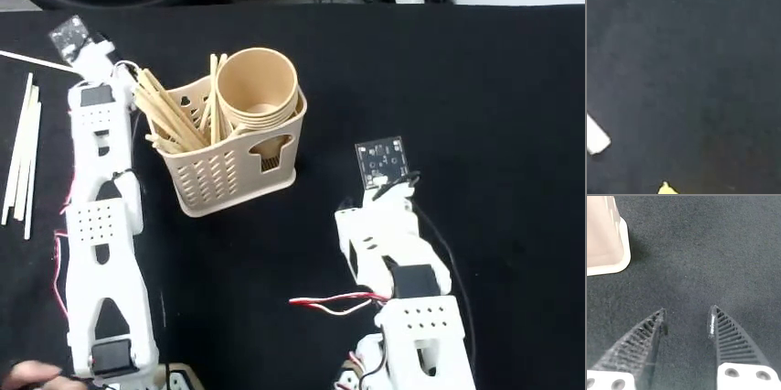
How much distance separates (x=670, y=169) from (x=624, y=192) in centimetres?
1.9

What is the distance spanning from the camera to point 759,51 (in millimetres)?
176

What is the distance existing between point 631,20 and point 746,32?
0.047m

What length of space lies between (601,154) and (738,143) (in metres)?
0.052

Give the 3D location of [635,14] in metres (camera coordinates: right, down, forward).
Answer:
(-0.018, -0.030, 0.157)

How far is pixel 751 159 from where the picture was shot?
0.530ft

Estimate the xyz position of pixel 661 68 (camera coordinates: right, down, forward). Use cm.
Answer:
(-0.8, -1.0, 15.6)

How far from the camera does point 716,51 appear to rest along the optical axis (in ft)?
0.550

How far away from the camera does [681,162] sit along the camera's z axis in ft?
0.490

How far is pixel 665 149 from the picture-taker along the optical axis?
0.486 ft

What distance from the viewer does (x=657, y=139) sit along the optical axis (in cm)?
14.8

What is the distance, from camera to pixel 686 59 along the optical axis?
0.161 metres

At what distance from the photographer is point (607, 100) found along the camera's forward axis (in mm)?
144

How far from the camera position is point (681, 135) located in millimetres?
152

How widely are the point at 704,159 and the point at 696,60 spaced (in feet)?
0.121

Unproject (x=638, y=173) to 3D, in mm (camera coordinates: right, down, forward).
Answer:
(-15, 26, 142)
